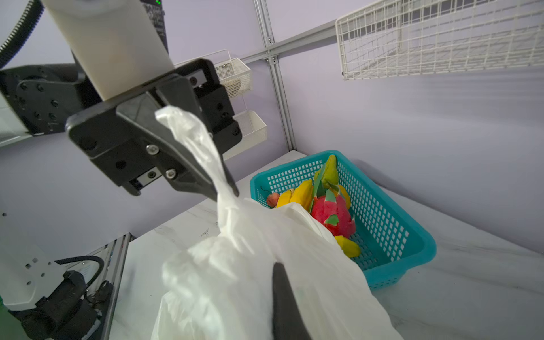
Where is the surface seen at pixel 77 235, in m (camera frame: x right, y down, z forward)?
(-0.631, 0.221, 0.625)

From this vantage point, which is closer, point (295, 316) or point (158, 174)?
point (295, 316)

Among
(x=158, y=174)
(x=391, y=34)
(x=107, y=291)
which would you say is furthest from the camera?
(x=107, y=291)

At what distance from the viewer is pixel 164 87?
0.119 m

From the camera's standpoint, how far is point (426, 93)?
36.8 cm

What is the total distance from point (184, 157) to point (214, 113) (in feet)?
0.249

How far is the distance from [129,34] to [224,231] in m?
0.128

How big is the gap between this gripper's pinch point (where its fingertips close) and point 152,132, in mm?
92

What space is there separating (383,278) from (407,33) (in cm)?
37.7

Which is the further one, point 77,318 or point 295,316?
point 77,318

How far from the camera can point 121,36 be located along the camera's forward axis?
0.115 meters

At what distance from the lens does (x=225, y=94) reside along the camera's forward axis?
16.4 centimetres

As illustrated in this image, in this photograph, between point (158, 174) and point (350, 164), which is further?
point (350, 164)

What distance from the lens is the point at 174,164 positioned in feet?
0.443

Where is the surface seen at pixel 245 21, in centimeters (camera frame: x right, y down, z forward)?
(-8.3, -47.2, 67.1)

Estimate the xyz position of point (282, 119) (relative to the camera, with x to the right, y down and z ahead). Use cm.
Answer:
(6.3, -18.5, 84.8)

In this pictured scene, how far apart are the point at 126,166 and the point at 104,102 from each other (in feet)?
0.136

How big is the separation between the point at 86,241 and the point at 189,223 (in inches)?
13.95

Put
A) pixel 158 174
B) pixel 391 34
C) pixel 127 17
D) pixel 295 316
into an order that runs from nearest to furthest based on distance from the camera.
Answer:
pixel 295 316
pixel 127 17
pixel 158 174
pixel 391 34

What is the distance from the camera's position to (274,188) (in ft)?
1.862

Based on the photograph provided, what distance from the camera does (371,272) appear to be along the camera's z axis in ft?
0.833

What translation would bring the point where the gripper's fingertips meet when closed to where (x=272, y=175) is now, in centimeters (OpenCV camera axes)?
(1.2, -2.0, 46.4)

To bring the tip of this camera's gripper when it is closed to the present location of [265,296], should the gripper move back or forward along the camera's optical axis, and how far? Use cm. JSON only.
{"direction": "back", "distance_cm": 2.5}

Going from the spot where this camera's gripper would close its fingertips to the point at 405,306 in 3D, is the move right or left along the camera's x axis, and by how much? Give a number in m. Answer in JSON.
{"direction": "right", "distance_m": 0.217}

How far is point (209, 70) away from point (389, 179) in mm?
535

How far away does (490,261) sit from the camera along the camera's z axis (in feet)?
1.035

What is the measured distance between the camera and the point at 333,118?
24.02 inches
